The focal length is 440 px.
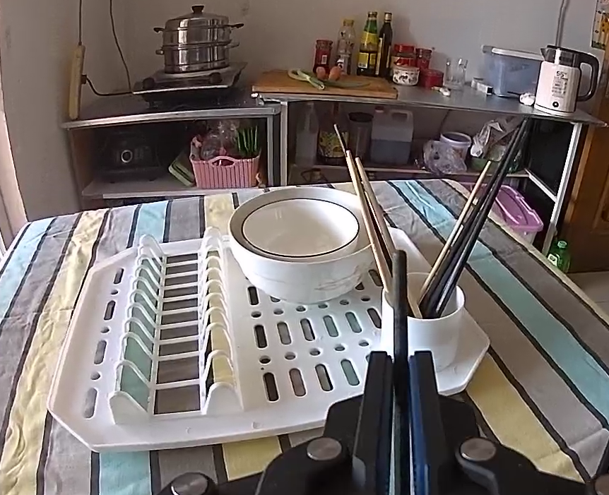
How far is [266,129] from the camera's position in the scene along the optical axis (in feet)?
4.434

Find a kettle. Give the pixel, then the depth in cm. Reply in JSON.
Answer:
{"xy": [563, 85], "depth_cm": 116.9}

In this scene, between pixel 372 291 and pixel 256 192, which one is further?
pixel 256 192

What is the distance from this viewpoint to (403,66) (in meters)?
1.480

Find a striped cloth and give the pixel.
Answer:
(20,436)

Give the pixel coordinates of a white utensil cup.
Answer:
[425, 318]

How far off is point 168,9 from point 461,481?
1.814 m

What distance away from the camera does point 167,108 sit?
1242mm

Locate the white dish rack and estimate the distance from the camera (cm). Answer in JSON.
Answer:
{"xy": [182, 372], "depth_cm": 36.0}

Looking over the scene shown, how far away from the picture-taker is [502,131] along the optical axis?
5.070ft

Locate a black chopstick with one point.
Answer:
[400, 294]

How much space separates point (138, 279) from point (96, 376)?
133 mm

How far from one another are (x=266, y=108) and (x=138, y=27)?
0.796m

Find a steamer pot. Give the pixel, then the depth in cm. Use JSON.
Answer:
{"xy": [193, 39], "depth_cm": 126.6}

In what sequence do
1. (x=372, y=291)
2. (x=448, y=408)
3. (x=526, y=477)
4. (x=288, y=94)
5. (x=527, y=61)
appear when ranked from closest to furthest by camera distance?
(x=526, y=477)
(x=448, y=408)
(x=372, y=291)
(x=288, y=94)
(x=527, y=61)

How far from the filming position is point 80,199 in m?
1.398

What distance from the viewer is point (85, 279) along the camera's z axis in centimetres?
48.5

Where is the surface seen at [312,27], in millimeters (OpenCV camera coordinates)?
(-4, -844, 1527)

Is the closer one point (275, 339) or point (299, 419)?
point (299, 419)

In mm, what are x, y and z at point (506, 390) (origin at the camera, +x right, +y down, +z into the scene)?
(172, 127, 334)

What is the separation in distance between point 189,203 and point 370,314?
35.5 centimetres

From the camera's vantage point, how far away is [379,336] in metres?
0.393

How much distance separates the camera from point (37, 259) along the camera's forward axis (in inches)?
20.80
